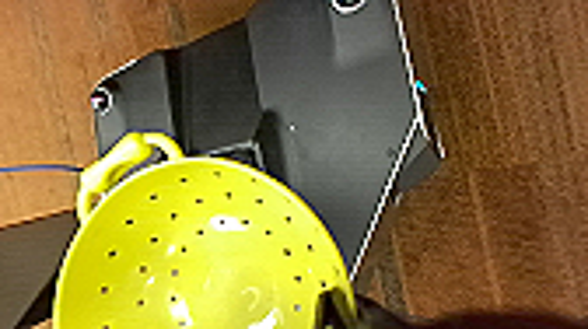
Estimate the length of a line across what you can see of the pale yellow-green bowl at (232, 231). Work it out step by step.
Actual size: about 10.1 cm
Edges: (78, 231), (327, 231)
Size in the image = 327 - 78 = 249 px
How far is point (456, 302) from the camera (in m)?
0.671
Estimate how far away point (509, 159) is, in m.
0.604
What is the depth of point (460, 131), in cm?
62.8
